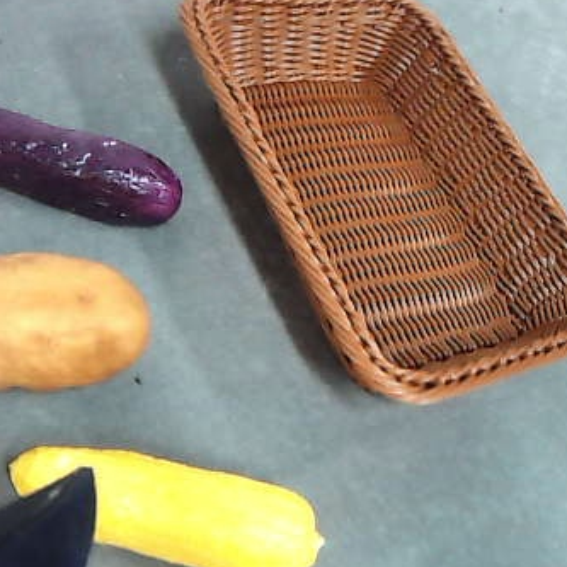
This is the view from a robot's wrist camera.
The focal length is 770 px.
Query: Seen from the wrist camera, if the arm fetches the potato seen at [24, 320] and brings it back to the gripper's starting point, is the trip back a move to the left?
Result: No.
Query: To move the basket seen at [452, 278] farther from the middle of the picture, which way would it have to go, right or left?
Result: Right.
